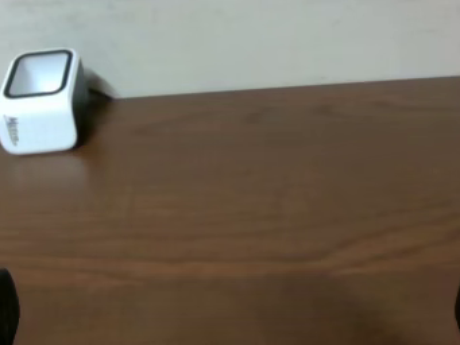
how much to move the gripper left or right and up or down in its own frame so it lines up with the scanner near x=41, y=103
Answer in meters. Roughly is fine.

0.21 meters left, 0.08 meters down

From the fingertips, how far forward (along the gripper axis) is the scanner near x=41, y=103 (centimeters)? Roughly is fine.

About 39 centimeters

